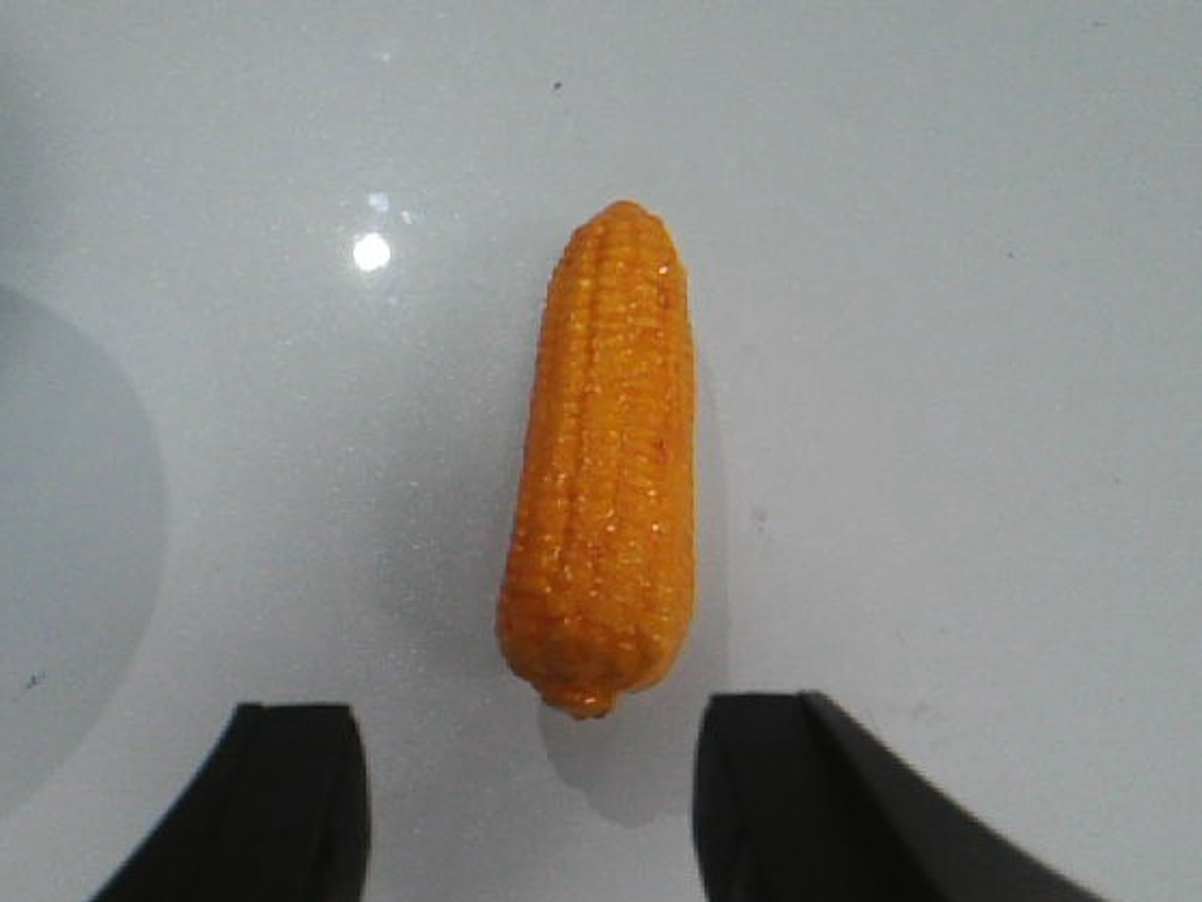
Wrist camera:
From this photo, how wide is the corn located at column 595, row 601? -> 40 millimetres.
Before I go further, how long is the corn located at column 595, row 601? -> 132 millimetres.
What distance is the corn located at column 595, row 601 from the camera at? -> 234 millimetres.
